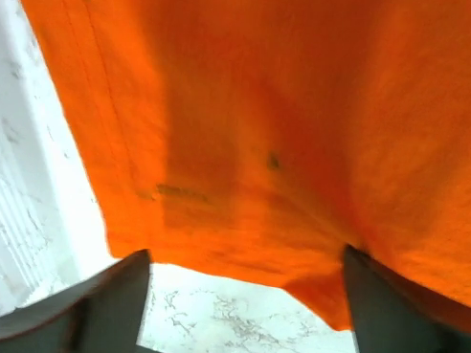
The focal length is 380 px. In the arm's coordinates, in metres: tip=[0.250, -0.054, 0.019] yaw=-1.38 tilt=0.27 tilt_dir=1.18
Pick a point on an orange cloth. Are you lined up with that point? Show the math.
Orange cloth: at (264, 124)
Going straight down, the gripper lands at: (249, 244)
Error right in the image ≈ 0.005 m
Error up in the image ≈ 0.057 m
Image right, in the arm's axes = (cos(yaw), sin(yaw)) = (cos(-1.38), sin(-1.38)) = (0.190, -0.982)
Image up, in the arm's axes = (-sin(yaw), cos(yaw)) = (0.982, 0.190)
Move = error right × image right + error up × image up = 0.005 × (0.190, -0.982) + 0.057 × (0.982, 0.190) = (0.057, 0.006) m
Goal = tip + move = (0.250, -0.054) + (0.057, 0.006) = (0.307, -0.048) m
Distance to move = √(0.057² + 0.006²) = 0.057 m
Lined up (within 0.02 m)? 0.057 ≥ 0.02, so no
